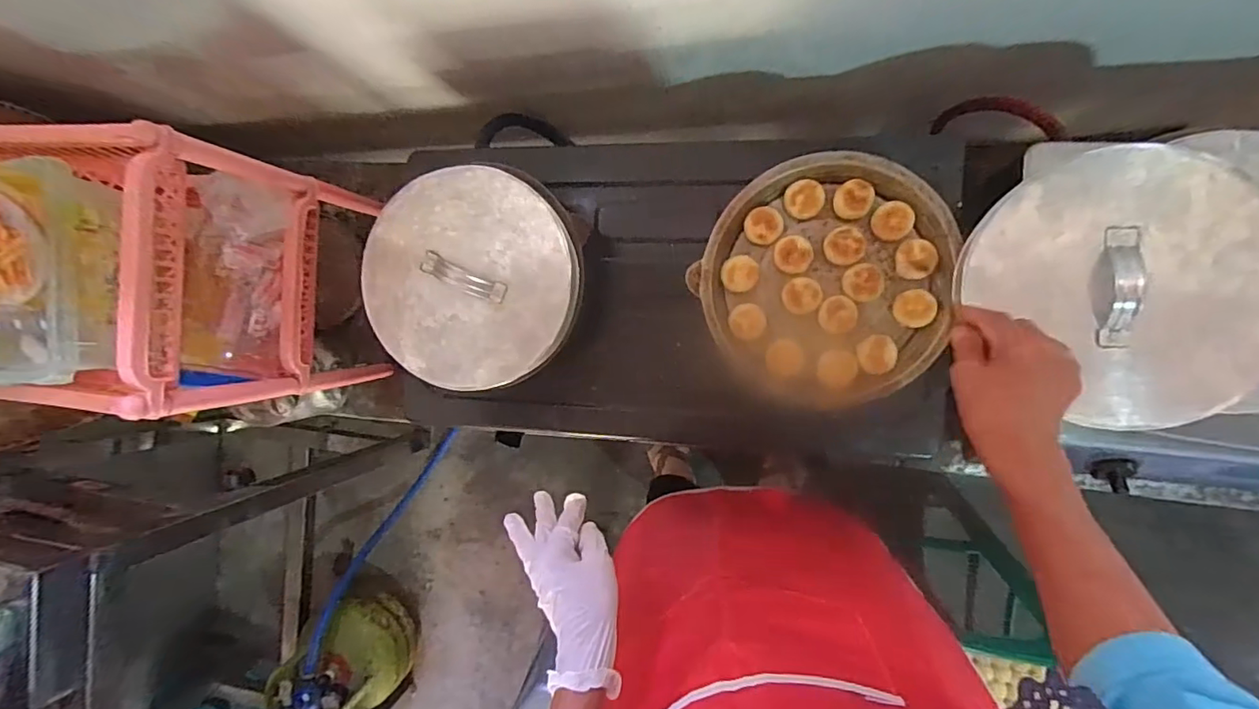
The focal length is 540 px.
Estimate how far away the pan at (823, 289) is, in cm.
59.3
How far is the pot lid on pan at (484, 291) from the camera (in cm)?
62.7
